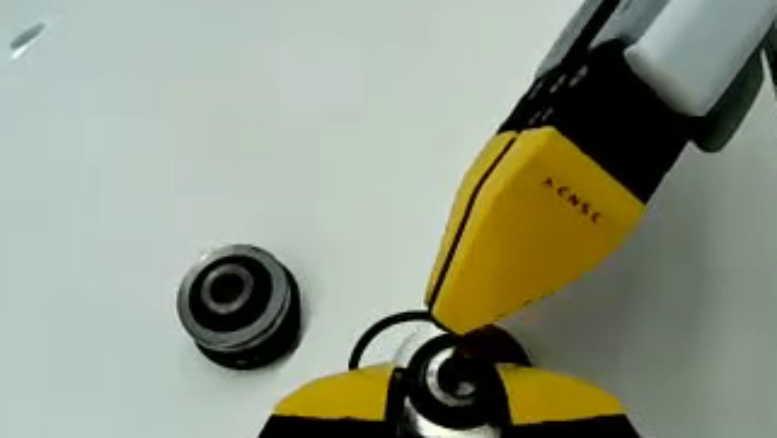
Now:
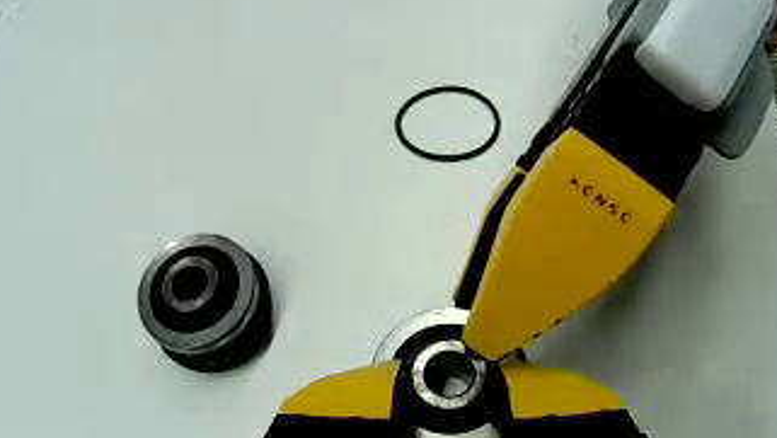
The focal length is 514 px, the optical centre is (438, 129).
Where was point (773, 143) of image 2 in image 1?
[776, 165]
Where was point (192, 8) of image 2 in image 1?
[232, 29]
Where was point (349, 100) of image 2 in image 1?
[380, 122]
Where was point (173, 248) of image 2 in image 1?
[211, 256]
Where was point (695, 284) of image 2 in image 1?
[697, 302]
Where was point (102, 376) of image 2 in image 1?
[139, 368]
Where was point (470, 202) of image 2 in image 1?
hidden
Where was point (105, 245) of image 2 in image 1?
[146, 249]
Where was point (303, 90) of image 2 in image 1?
[337, 112]
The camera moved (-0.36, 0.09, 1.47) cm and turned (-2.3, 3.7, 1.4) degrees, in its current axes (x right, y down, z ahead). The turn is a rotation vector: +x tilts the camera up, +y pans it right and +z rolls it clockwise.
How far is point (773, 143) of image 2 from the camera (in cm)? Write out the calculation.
In image 1: (776, 165)
Lens distortion: too large to triangulate
Depth by eye ~ 19.9 cm
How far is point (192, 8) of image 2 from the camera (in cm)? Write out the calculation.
In image 1: (232, 29)
Lens distortion: too large to triangulate
Depth by eye ~ 30.0 cm
